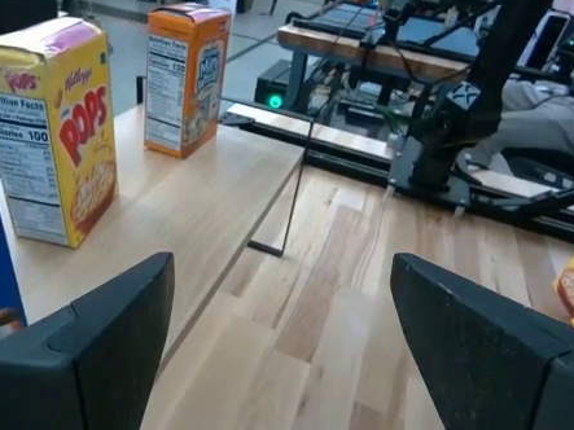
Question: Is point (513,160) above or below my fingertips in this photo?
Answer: above

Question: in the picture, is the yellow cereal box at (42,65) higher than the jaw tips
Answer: yes

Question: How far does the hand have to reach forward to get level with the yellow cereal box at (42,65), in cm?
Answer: 11.8 cm

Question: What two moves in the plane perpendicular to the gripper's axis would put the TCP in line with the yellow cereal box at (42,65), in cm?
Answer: left: 11.3 cm and up: 4.8 cm

